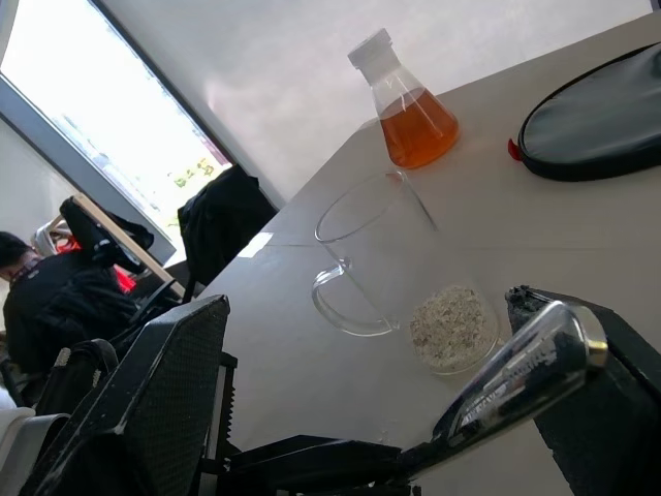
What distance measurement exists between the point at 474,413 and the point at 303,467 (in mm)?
89

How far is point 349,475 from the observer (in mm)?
143

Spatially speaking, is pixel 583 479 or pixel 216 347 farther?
pixel 216 347

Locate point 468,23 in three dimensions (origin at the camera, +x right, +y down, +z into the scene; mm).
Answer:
(279, -439, 790)

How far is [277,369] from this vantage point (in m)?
0.397

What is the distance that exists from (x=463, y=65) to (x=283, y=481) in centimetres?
89.7

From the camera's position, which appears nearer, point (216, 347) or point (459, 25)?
point (216, 347)

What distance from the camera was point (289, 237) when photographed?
2.180 ft

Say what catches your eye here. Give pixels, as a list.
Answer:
- seated person (40,299)

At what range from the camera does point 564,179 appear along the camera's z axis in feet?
1.108

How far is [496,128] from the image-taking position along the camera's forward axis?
1.603ft

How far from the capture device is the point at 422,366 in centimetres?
28.6

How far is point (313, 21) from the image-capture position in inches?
39.85

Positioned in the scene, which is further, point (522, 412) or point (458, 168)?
point (458, 168)

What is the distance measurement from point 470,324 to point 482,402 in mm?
195

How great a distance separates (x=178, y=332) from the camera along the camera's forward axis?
75 millimetres

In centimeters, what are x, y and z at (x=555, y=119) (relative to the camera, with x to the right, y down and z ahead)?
(22.1, -12.3, 38.9)

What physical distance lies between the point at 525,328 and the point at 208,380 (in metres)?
0.065
